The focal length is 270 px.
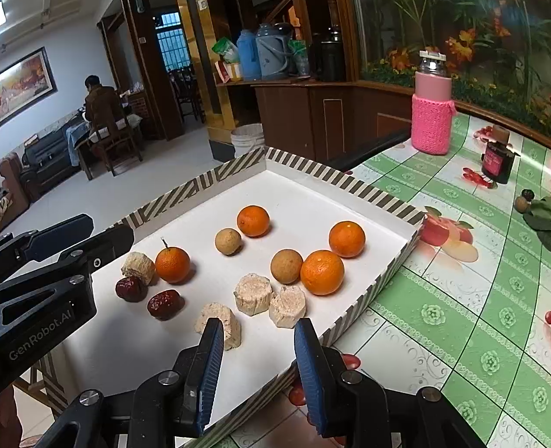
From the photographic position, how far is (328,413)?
0.062m

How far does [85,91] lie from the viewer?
3293 mm

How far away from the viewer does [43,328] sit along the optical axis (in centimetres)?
6.5

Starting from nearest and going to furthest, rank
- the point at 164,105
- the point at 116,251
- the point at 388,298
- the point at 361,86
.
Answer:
the point at 116,251, the point at 388,298, the point at 361,86, the point at 164,105

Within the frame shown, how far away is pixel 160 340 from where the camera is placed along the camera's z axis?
7.01 inches

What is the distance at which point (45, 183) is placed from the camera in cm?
295.4

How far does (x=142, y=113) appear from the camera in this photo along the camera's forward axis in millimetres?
3316

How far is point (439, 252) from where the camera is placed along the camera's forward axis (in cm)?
23.4

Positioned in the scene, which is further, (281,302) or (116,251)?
(281,302)

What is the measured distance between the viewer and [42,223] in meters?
2.175

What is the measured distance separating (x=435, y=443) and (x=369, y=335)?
142 millimetres

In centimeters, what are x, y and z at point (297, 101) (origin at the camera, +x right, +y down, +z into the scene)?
(13.1, -68.4, 138.2)

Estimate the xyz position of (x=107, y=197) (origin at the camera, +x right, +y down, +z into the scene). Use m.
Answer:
(-1.649, -0.317, 2.282)

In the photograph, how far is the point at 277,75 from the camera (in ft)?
4.583

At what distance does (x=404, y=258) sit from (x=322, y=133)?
1367 millimetres

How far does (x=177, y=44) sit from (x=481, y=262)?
17.458 ft

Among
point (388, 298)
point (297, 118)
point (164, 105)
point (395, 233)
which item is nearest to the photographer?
point (388, 298)

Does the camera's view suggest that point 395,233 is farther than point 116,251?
Yes

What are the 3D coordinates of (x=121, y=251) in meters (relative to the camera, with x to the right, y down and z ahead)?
(-0.094, 0.015, 0.145)

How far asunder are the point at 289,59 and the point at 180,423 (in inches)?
65.02

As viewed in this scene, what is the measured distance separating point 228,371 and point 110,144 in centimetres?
331.8

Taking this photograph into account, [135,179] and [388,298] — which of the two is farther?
[135,179]

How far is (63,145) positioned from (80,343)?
4.700m
